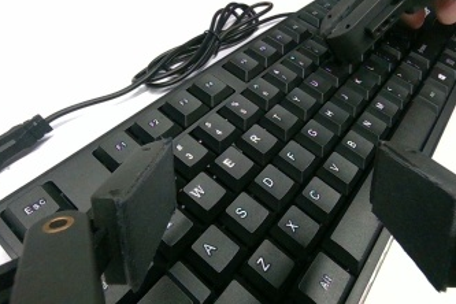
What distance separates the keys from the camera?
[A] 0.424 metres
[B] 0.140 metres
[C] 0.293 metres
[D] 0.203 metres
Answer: B
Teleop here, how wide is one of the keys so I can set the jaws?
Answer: 0.016 metres
